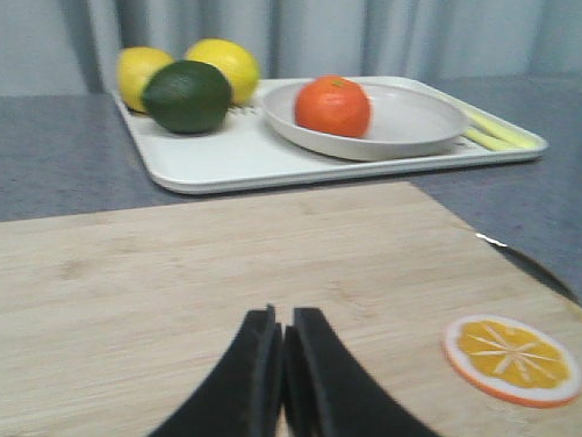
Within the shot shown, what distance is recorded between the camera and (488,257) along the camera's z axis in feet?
1.147

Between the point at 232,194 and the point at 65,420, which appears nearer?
the point at 65,420

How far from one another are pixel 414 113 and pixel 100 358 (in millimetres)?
467

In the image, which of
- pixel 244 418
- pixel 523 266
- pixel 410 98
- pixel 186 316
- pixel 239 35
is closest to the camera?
pixel 244 418

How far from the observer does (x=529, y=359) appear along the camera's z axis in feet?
0.858

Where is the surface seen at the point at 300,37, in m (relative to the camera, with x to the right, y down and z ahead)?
(0.012, -0.235, 0.739)

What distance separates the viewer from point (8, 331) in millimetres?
262

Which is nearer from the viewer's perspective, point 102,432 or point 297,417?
point 297,417

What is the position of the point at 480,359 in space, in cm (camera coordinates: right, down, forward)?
(8.5, 6.3, 26.0)

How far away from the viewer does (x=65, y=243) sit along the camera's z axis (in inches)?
13.00

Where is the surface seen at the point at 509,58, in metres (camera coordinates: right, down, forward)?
(0.330, -0.242, 0.870)

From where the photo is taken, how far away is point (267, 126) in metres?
0.581

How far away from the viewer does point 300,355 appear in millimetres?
105

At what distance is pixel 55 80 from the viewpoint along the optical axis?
62.9 cm

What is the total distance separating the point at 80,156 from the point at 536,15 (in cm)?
69.4

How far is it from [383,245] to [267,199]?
9.3 cm

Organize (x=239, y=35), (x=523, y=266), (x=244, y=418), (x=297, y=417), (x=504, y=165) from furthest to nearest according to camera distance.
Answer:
(x=239, y=35) > (x=504, y=165) > (x=523, y=266) > (x=297, y=417) > (x=244, y=418)

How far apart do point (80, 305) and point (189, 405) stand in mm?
220

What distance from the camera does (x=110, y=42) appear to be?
634mm

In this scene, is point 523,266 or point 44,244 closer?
point 44,244

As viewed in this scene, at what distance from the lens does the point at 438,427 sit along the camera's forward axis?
0.229 meters

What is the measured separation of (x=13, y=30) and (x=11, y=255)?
0.374 meters

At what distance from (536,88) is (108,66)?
0.571m
